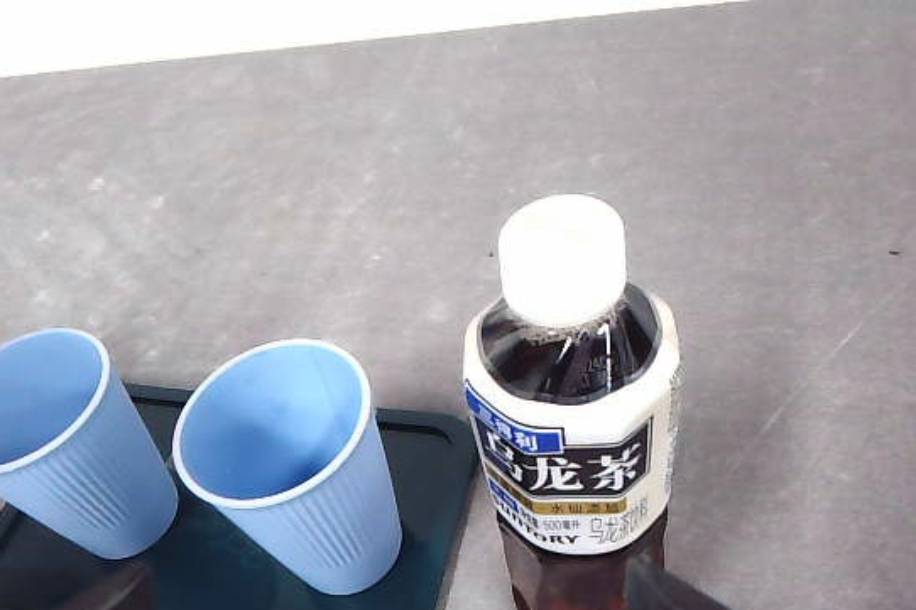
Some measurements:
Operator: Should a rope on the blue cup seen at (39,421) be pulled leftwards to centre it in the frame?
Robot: no
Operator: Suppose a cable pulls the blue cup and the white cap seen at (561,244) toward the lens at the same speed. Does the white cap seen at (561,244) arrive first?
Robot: yes
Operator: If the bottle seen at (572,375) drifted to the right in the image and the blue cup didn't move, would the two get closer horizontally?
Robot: no
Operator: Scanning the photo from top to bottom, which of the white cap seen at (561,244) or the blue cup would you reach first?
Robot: the white cap
